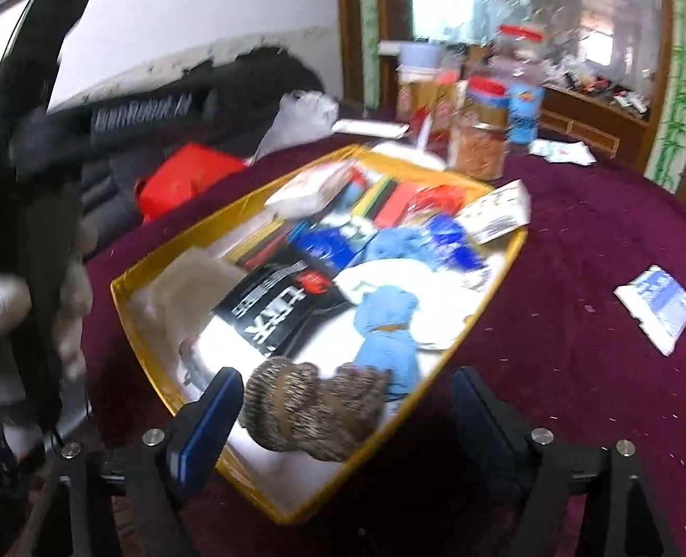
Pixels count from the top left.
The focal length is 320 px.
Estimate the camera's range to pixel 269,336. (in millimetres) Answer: 184 millimetres
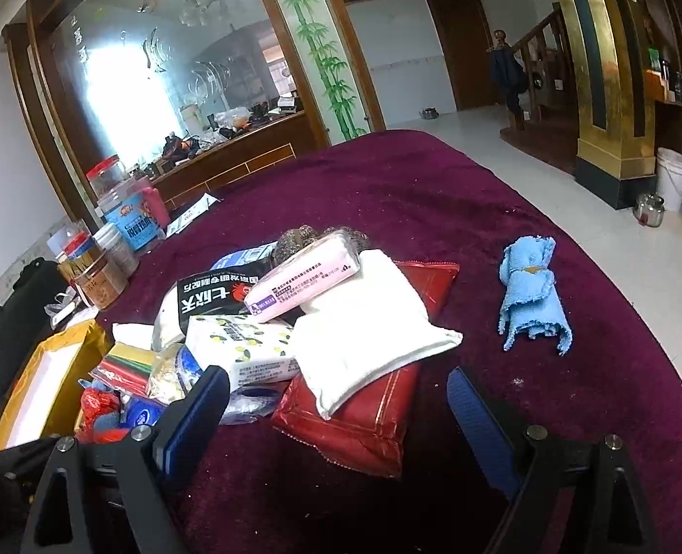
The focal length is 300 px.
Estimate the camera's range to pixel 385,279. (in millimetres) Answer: 187 millimetres
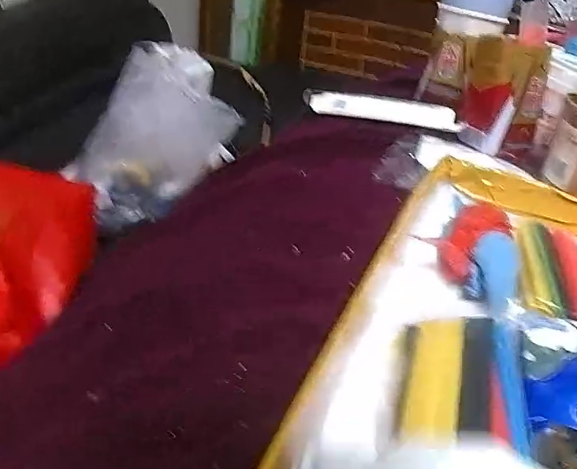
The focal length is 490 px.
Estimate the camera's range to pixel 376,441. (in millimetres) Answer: 158 millimetres
